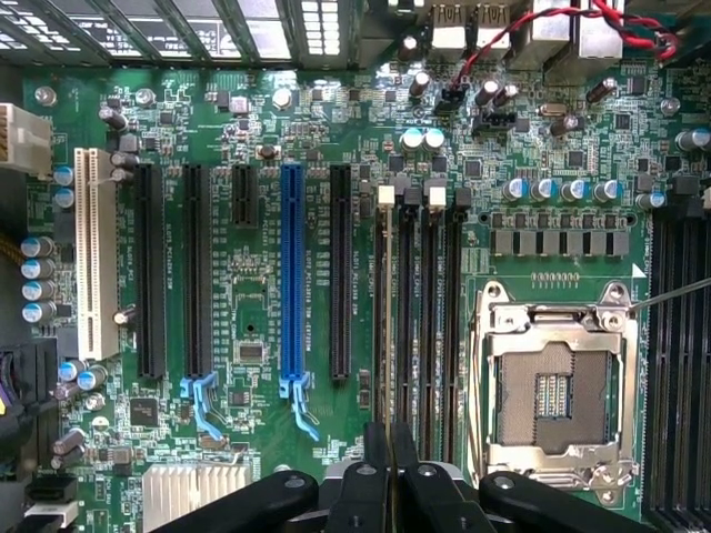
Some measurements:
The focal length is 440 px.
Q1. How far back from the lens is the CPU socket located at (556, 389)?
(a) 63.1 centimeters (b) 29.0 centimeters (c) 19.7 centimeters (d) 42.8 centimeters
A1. (c) 19.7 centimeters

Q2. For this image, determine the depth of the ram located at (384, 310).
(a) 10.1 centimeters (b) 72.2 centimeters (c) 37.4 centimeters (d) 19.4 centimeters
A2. (d) 19.4 centimeters

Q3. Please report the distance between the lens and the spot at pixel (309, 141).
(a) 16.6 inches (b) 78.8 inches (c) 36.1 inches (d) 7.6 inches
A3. (d) 7.6 inches

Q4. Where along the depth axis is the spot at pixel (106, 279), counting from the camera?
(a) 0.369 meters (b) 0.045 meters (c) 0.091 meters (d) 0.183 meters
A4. (d) 0.183 meters

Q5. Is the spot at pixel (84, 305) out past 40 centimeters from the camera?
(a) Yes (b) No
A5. (b) No

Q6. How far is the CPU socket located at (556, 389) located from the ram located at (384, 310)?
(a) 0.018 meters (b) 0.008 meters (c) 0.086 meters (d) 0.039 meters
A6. (c) 0.086 meters

